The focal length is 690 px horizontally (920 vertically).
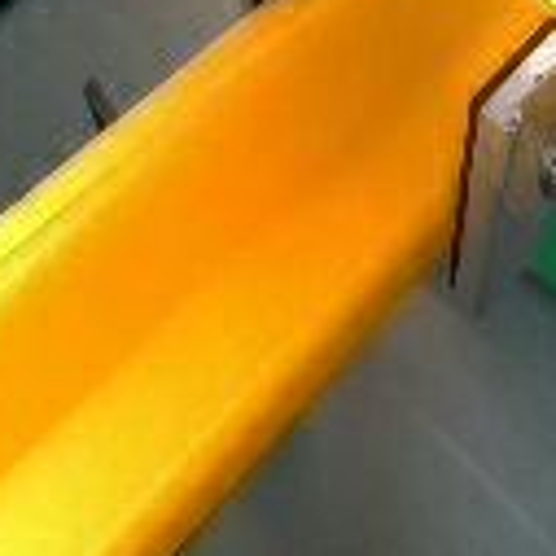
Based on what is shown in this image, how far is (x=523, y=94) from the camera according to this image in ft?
0.376

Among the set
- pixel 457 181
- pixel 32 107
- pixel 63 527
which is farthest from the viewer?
pixel 32 107

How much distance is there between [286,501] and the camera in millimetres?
301

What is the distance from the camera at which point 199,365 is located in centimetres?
12.1

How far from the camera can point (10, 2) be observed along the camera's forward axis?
463mm

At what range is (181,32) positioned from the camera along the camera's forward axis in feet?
1.424

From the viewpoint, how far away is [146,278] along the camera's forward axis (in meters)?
0.121

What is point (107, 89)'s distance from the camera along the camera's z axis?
42.1 cm

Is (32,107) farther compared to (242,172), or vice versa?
(32,107)

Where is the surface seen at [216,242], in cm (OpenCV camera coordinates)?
(-1.1, -0.5, 12.7)

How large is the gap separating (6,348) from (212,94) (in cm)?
4.7

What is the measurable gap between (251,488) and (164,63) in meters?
0.213

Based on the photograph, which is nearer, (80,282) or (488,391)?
(80,282)

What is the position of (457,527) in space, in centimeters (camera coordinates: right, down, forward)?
(7.7, 8.1, 28.6)

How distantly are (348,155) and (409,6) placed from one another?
0.028 metres

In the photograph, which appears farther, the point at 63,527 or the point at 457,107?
the point at 457,107

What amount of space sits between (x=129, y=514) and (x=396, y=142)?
0.075 metres

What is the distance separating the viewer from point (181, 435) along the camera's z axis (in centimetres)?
11.6

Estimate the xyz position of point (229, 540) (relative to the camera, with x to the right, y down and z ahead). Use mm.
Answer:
(-20, 85, 297)

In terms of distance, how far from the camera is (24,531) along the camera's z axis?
0.364 ft

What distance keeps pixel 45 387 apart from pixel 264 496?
0.199m

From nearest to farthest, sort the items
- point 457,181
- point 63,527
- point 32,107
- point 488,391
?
point 63,527, point 457,181, point 488,391, point 32,107

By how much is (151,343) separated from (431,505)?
20.1 cm
